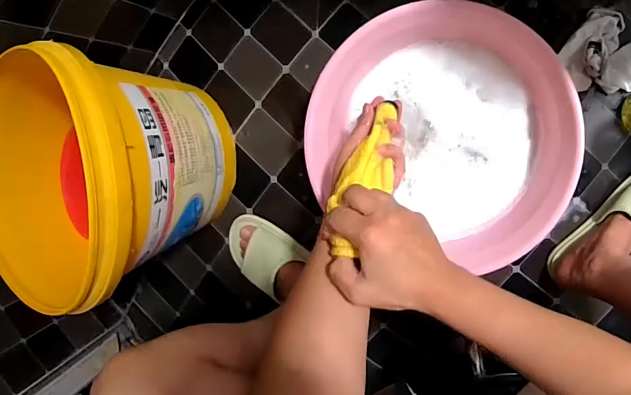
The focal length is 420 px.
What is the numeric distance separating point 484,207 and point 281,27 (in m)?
0.430

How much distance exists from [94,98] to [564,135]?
1.847 ft

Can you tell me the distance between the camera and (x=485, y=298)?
315mm

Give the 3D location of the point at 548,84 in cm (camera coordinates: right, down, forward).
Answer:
(29.9, -14.5, 46.9)

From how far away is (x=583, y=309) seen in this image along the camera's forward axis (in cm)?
59.0

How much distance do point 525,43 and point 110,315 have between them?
0.943 metres

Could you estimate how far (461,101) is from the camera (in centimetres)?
55.4

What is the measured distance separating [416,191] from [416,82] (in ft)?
0.525

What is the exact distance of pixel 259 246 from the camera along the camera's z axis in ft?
2.216

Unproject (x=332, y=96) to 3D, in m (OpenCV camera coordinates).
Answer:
(0.020, -0.127, 0.523)

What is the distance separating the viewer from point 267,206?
897 millimetres

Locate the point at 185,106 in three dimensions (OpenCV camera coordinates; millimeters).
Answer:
(-192, -120, 574)

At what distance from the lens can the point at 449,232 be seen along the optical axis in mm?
605

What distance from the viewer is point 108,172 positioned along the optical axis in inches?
15.01

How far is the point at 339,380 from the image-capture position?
32.2cm

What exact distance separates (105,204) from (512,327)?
15.09 inches

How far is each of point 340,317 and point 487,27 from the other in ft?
1.259

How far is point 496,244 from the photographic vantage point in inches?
20.99
